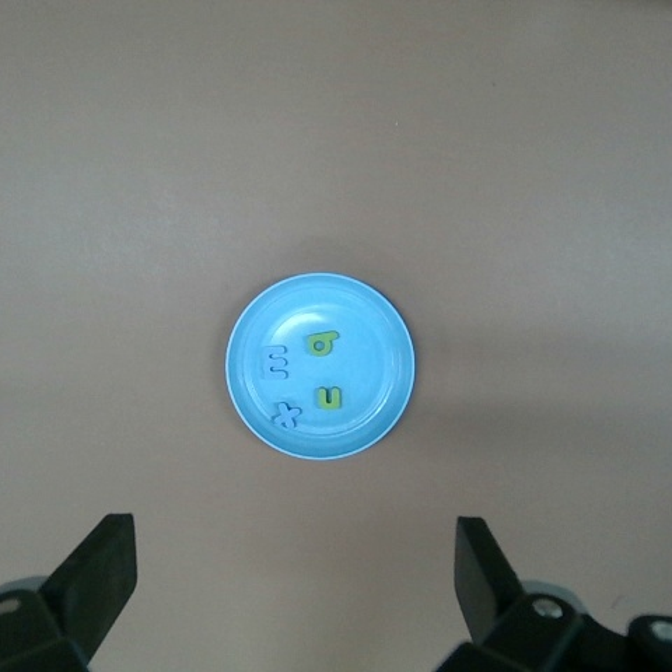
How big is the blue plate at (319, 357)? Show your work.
Real size ≈ 19.9 cm
Edges: (226, 366), (413, 366)
Size in the image = 413 − 226 = 187 px
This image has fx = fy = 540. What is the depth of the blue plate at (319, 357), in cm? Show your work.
Distance from the camera = focal length × real size / size in the image = 540 × 19.9 / 187 = 57.5 cm
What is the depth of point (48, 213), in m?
0.58
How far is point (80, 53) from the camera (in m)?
0.56
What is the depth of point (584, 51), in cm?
56.4
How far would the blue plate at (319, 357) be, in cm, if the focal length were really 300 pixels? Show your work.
Distance from the camera = focal length × real size / size in the image = 300 × 19.9 / 187 = 31.9 cm
